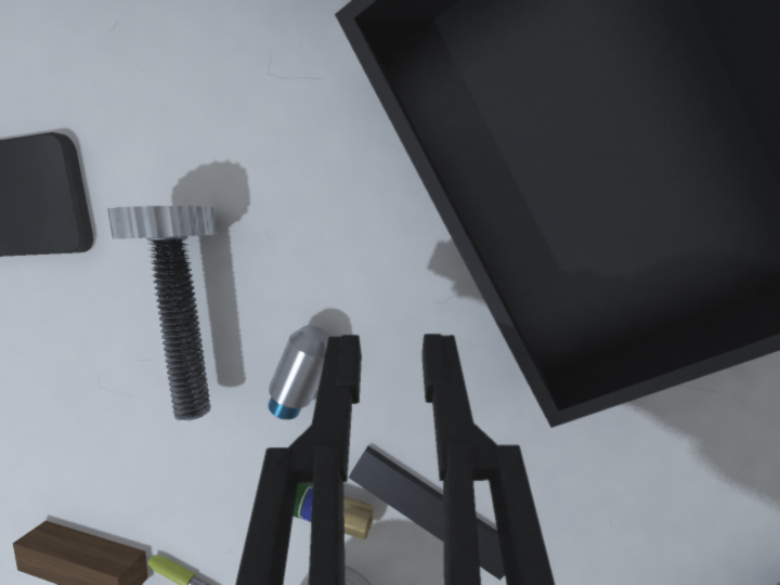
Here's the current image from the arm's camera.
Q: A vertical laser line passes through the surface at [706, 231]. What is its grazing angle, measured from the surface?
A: 90°
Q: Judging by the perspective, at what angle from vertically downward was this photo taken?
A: 17°
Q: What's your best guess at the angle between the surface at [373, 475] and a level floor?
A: 0°
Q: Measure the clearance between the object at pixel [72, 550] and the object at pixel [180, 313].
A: 16 centimeters
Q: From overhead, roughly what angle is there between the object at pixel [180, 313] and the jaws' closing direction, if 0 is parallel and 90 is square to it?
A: 89°
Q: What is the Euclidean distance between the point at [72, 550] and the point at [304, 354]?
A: 27 centimeters
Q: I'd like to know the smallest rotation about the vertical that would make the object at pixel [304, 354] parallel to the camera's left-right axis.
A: 64°
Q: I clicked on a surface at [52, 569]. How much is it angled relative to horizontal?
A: 0°
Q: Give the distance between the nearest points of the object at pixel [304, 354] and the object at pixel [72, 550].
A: 19 centimeters
